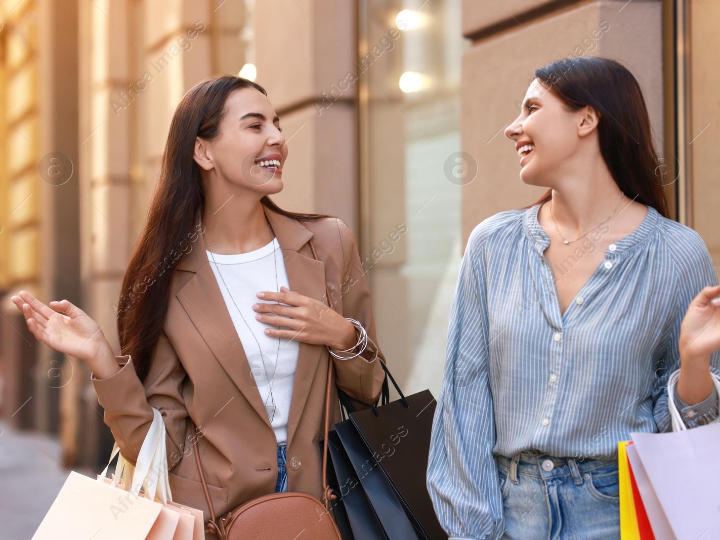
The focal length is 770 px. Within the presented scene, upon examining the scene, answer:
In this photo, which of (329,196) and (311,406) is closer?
(311,406)

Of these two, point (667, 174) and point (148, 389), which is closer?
point (148, 389)

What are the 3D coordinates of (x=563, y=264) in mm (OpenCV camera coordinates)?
(502, -12, 1885)

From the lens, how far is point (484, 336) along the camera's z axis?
6.43ft

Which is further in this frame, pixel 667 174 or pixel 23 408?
pixel 23 408

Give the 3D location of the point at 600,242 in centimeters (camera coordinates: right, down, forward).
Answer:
(58, -7, 185)

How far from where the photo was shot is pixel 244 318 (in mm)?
2391

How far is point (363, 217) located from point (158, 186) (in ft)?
8.33

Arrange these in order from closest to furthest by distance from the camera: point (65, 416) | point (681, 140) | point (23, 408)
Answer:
1. point (681, 140)
2. point (65, 416)
3. point (23, 408)

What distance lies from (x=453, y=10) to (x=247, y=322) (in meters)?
2.47

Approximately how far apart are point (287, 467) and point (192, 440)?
298 mm

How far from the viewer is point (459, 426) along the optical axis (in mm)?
1929

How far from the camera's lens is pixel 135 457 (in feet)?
7.41

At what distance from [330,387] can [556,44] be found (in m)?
1.61

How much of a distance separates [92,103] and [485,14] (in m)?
6.31

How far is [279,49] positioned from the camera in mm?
5176

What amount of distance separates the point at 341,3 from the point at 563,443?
381cm

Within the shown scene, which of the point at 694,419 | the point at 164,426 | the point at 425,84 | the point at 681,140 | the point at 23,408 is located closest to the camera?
the point at 694,419

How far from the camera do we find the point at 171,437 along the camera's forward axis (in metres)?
2.27

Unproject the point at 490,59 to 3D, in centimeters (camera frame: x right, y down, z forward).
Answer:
(57, -92, 335)

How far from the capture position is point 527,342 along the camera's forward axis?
1.83 metres

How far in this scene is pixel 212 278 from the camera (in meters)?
2.40

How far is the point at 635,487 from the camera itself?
1682 mm
